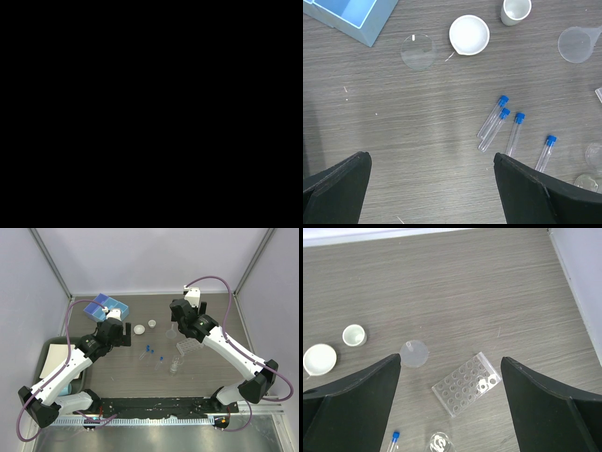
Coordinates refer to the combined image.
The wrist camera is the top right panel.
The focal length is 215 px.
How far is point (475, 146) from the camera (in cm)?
36.6
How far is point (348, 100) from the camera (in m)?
0.362
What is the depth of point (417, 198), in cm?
36.3
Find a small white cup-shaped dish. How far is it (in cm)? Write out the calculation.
Position in the image: (516, 11)
Endpoints: (500, 12), (529, 12)
Apparent size = 529 - 500 = 29 px
Actual size ≈ 4.4 cm
Distance = focal length · actual size / apparent size = 215 · 4.4 / 29 = 32.6 cm
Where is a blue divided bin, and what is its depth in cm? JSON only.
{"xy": [349, 14], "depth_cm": 36.4}
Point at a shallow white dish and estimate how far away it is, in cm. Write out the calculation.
Position in the image: (469, 35)
Endpoints: (449, 35), (489, 35)
Apparent size = 489 - 449 = 40 px
Actual size ≈ 6.6 cm
Distance = focal length · actual size / apparent size = 215 · 6.6 / 40 = 35.5 cm
